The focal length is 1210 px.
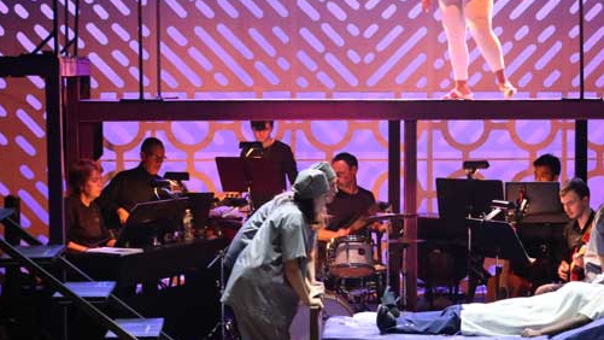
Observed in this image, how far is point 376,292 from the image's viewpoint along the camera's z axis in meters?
9.99

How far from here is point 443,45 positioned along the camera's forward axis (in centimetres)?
1134

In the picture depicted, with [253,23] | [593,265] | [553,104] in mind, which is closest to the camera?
[593,265]

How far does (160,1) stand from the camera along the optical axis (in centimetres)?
1088

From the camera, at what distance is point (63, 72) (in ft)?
28.6

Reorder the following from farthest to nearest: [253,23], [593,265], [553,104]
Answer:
[253,23], [553,104], [593,265]

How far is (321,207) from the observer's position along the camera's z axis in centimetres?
682

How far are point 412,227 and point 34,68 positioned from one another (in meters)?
3.06

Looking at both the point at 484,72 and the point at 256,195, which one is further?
the point at 484,72

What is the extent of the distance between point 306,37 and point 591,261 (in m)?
4.90

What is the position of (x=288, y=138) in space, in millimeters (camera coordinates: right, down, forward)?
(-126, -312, 11913)

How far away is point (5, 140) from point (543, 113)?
5.22 m

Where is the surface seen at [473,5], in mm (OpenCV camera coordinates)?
(1300, -1253, 9165)

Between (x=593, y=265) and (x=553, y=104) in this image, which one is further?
(x=553, y=104)

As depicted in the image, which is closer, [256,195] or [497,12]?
[256,195]

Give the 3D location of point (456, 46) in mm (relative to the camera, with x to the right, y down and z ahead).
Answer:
(1185, -951, 9277)

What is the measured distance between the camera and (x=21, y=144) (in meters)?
11.7

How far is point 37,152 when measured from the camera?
38.4 feet

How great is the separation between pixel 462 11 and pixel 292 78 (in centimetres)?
249

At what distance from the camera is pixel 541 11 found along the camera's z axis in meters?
10.4

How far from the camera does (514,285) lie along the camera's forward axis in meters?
9.06

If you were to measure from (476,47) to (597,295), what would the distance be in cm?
480

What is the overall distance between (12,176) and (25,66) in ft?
11.0
